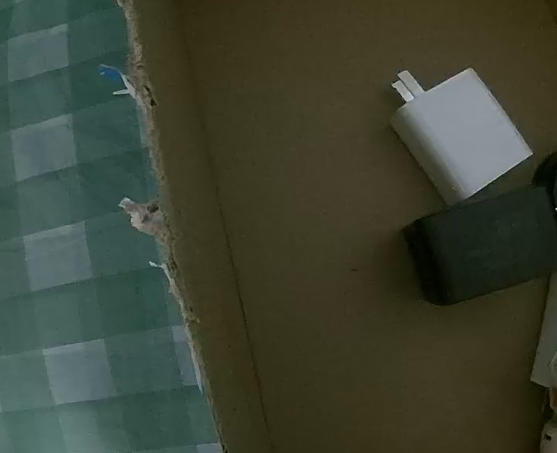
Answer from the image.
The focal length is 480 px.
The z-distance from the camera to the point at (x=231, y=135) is 22.7 centimetres.
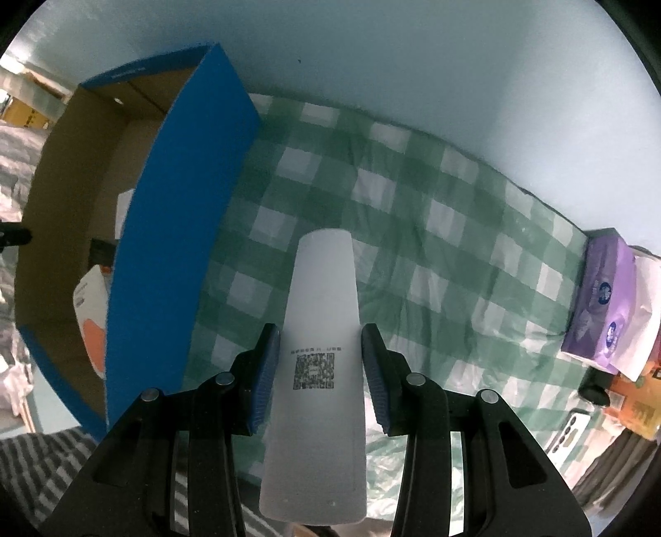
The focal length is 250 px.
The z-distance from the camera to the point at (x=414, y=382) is 7.4 centimetres.
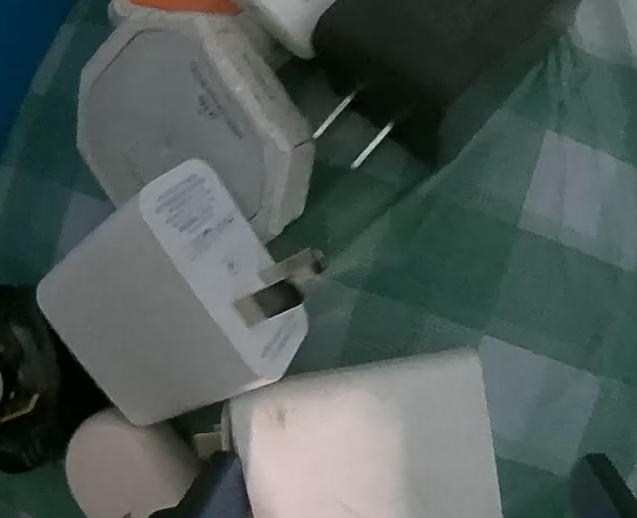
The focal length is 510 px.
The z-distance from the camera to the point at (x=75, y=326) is 11.6 centimetres.
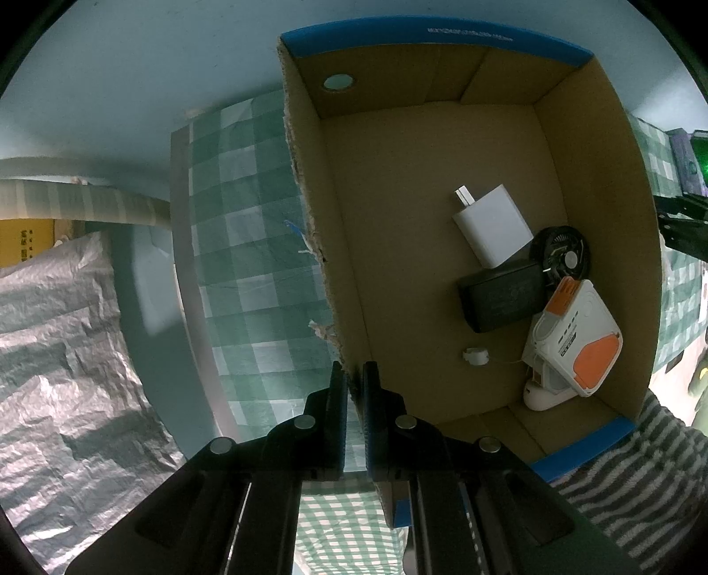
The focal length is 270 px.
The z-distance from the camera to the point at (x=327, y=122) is 19.6 centimetres.
